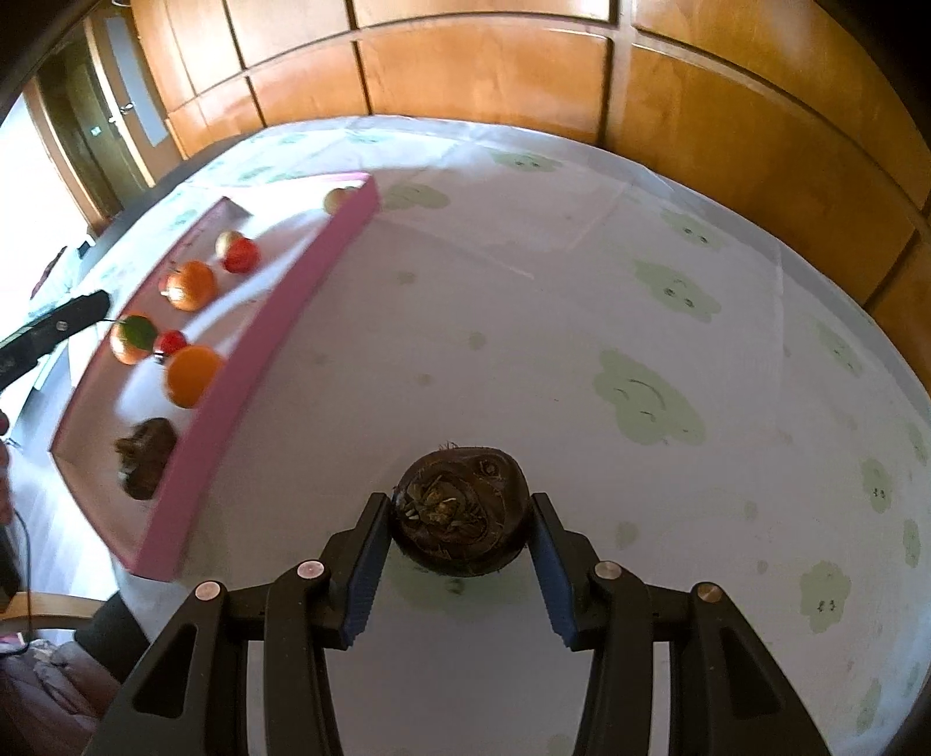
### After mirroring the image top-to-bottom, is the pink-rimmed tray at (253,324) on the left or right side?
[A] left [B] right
[A] left

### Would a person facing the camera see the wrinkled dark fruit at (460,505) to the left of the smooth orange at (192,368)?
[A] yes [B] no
[A] yes

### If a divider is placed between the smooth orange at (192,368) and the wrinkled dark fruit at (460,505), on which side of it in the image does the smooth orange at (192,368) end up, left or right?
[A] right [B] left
[B] left

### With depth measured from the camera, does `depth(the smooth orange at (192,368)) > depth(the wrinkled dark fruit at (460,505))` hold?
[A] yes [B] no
[A] yes

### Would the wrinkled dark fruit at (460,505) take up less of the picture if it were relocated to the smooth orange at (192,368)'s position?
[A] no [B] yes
[B] yes

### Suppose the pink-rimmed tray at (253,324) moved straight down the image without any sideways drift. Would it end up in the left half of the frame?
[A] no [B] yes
[B] yes

